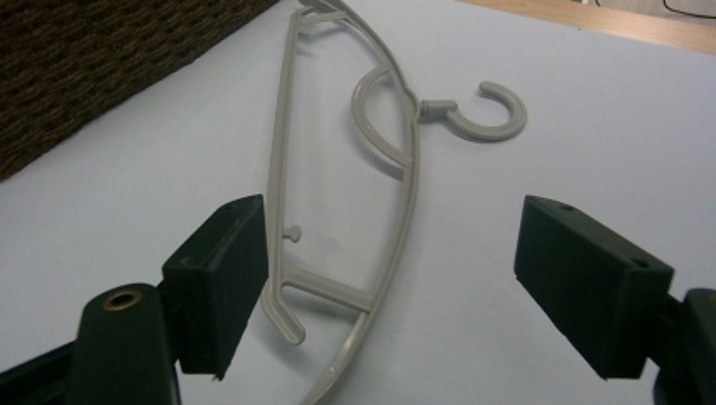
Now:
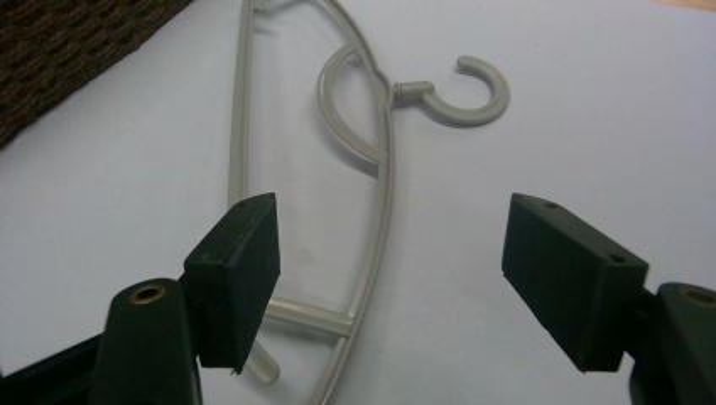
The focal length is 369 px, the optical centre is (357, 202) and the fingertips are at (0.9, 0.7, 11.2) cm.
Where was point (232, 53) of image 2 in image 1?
[276, 70]
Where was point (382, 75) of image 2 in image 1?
[410, 92]
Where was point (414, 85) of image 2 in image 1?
[439, 103]
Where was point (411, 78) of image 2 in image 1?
[436, 97]
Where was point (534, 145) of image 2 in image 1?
[549, 161]
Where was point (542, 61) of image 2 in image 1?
[558, 90]
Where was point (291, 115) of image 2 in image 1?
[326, 124]
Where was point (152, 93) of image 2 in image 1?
[202, 99]
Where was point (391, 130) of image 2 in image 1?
[417, 139]
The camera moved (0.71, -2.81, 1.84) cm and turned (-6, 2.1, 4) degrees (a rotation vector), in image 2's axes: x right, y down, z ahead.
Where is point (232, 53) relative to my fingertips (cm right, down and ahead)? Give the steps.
Same point in image 1: (276, 70)
Lens distortion: small
With the camera's turn undone = (276, 70) rotated by (6, -2.1, -4) degrees = (247, 30)
Disparity in y = 30 − 53 = -23 px
Pixels from centre = 30 − 202 = -172 px
Depth = (focal length × move down − pixels from centre × move ahead) ÷ disparity = (369 × (-2.81) − (-172) × 1.84) ÷ (-23) = (-1036.89 − (-316.48)) ÷ (-23) = -720.41 ÷ (-23) = 31.3 cm
Right of the camera ≈ -10.7 cm
Down from the camera ≈ -12.7 cm
Offset = (right, down, depth) − fingertips = (-10.7, -12.7, 31.3) − (0.9, 0.7, 11.2) = (-11.6, -13.4, 20.1) cm
If I closed now, would that point be between the fingertips? no
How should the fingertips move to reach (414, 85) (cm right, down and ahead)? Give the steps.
Same point in image 1: (439, 103)
Lens distortion: small
With the camera's turn undone = (439, 103) rotated by (6, -2.1, -4) degrees = (419, 56)
Disparity in y = 56 − 85 = -29 px
Pixels from centre = 56 − 202 = -146 px
Depth = (focal length × move down − pixels from centre × move ahead) ÷ disparity = (369 × (-2.81) − (-146) × 1.84) ÷ (-29) = (-1036.89 − (-268.64)) ÷ (-29) = -768.25 ÷ (-29) = 26.5 cm
Right of the camera = (x − centre x) × depth ÷ focal length = (414 − 357) × 26.5 ÷ 369 = 4.1 cm
Down from the camera = (y − centre y) × depth ÷ focal length = (85 − 202) × 26.5 ÷ 369 = -8.4 cm
Offset = (right, down, depth) − fingertips = (4.1, -8.4, 26.5) − (0.9, 0.7, 11.2) = (3.2, -9.1, 15.3) cm
If I closed now, would that point be between the fingertips? no
